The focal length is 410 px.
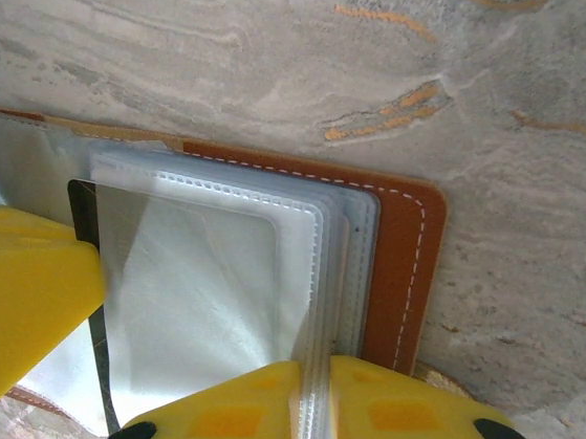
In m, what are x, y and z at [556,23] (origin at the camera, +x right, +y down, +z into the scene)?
(0.040, -0.030, 0.060)

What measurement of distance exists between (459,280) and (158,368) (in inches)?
3.05

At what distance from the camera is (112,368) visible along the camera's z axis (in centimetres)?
11.3

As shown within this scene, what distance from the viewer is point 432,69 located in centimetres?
6.9

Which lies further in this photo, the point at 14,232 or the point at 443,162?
the point at 14,232

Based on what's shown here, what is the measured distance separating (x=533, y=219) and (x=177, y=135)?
0.250 feet

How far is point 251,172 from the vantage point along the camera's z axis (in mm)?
88

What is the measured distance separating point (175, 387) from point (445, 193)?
0.271 ft

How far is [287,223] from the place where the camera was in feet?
0.26

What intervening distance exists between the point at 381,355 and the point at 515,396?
29mm

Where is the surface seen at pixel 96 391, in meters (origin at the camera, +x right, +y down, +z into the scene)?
(-0.058, 0.051, 0.122)

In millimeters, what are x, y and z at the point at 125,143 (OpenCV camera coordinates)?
(-41, -19, 102)

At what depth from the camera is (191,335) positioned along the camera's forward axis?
9.9 centimetres

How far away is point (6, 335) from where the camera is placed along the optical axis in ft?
0.27

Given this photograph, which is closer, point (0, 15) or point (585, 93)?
point (585, 93)

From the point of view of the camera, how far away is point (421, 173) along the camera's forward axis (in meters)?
0.08

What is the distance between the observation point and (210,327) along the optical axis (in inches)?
3.78

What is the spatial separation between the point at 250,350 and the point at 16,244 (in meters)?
0.05

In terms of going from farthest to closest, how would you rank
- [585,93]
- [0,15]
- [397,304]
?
[0,15] > [397,304] > [585,93]

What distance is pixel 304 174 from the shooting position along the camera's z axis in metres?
0.09

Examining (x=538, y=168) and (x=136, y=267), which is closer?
(x=538, y=168)

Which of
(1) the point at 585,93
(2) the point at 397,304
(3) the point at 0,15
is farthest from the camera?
(3) the point at 0,15
